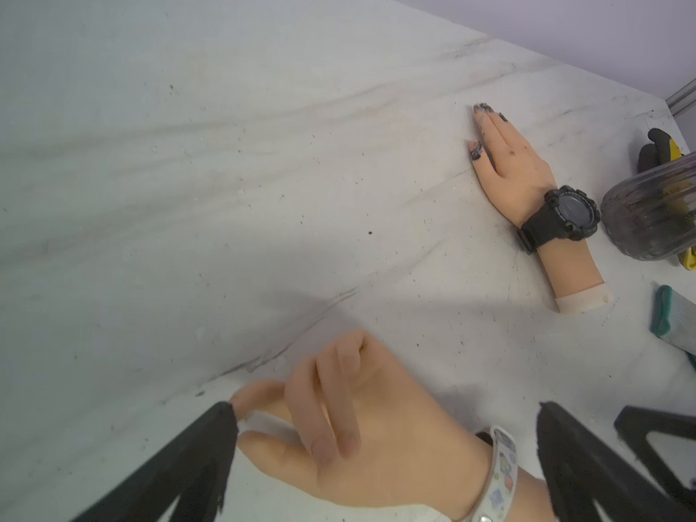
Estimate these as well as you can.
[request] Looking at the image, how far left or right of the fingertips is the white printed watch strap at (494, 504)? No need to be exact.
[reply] Right: 6 centimetres
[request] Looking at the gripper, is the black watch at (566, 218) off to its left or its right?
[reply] Right
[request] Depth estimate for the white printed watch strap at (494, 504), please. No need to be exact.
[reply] 18 centimetres
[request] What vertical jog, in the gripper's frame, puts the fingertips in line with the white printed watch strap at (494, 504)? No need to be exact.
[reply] Down: 12 centimetres
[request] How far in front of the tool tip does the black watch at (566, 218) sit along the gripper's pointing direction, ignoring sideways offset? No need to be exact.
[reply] 20 centimetres
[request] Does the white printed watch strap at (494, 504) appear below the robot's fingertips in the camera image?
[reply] Yes
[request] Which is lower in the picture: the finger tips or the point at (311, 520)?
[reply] The point at (311, 520)
